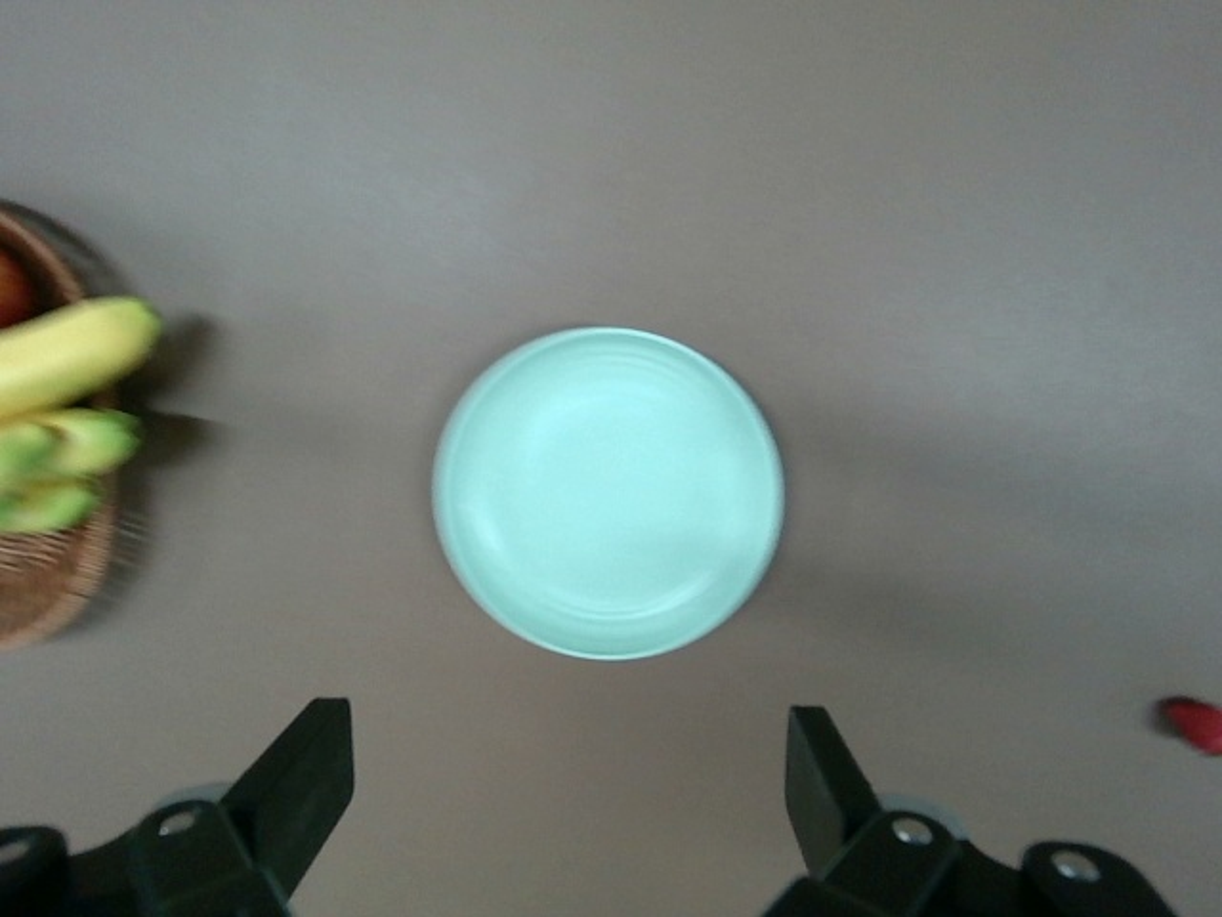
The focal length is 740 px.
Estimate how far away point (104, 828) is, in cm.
51.9
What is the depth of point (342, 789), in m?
0.148
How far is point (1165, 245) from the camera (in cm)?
41.5
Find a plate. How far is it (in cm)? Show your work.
Pixel: (608, 493)
Opposite edges: (432, 493), (783, 493)
Span in the image = 783 − 432 = 351 px
True span ≈ 20.4 cm
Depth = focal length × true span ÷ span in the image = 740 × 20.4 ÷ 351 = 43.0 cm
